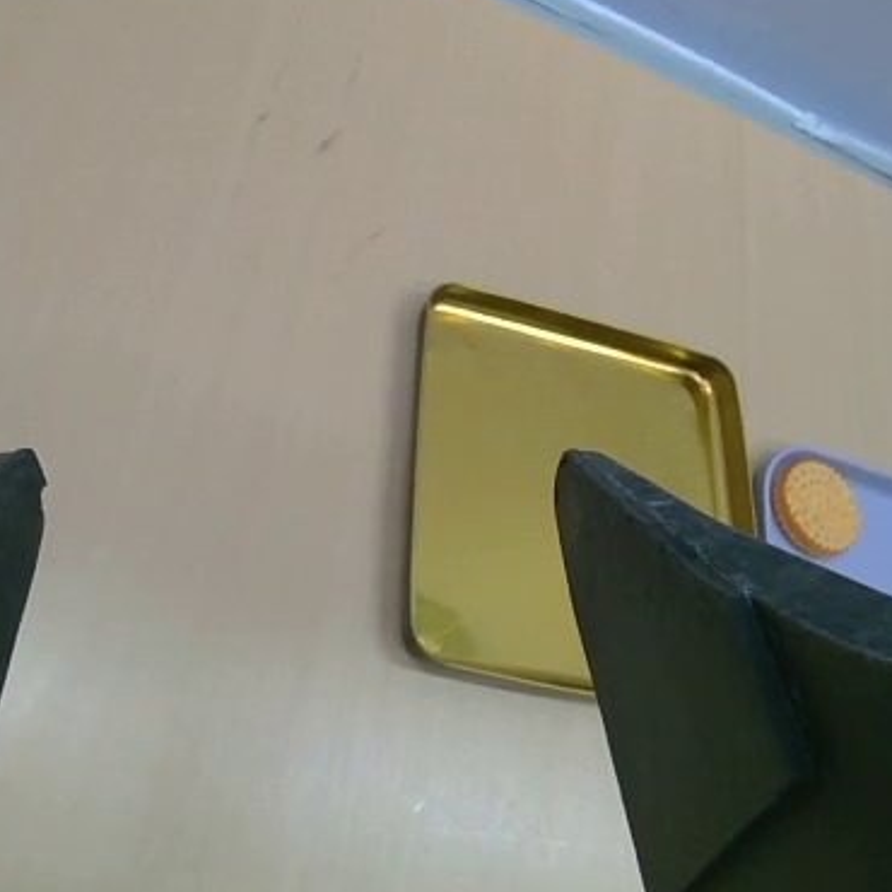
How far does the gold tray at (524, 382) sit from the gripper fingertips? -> about 313 mm
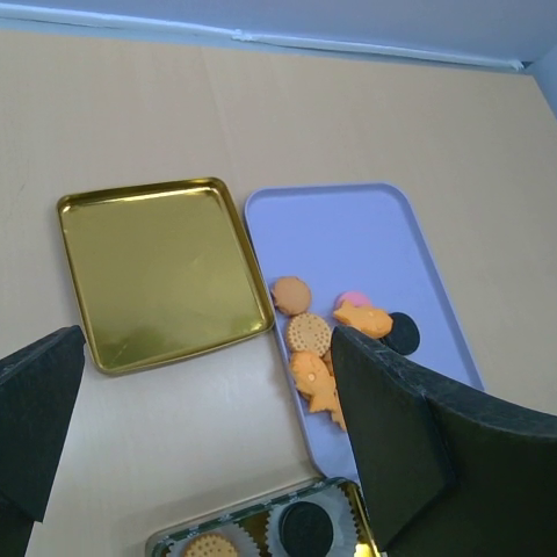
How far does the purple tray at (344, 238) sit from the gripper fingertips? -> about 394 mm
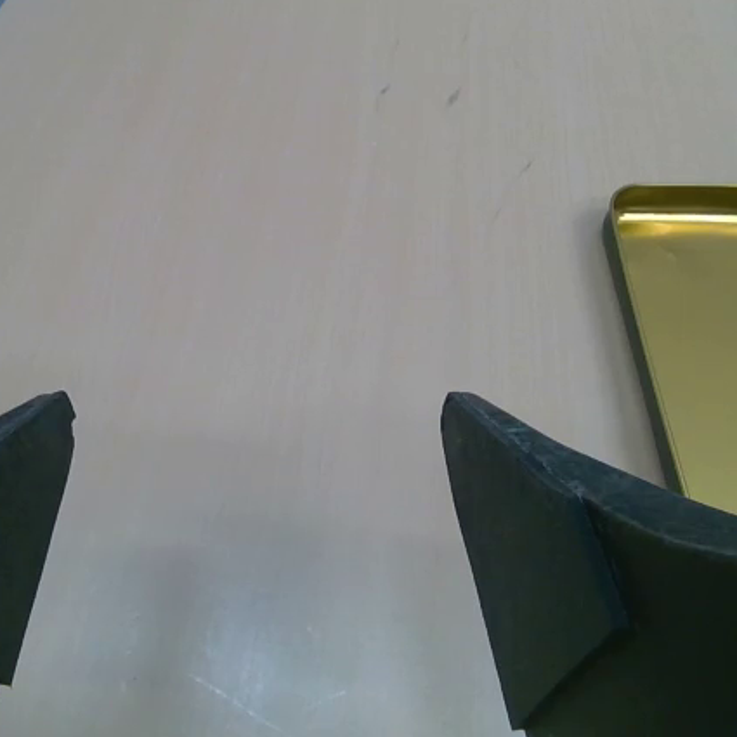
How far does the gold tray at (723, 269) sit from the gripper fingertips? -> about 220 mm
